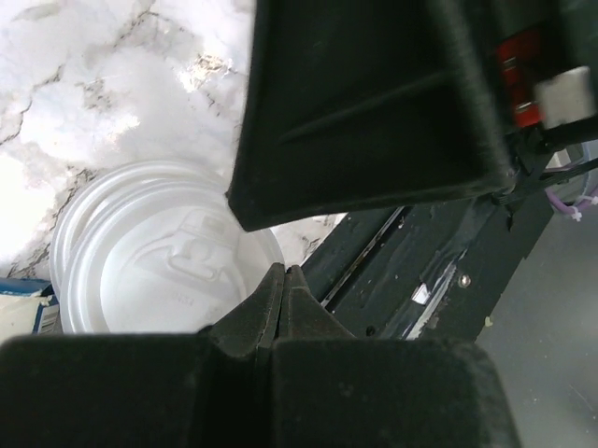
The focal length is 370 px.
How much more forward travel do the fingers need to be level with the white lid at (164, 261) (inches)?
0.9
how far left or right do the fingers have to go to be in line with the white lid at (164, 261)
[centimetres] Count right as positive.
-6.1
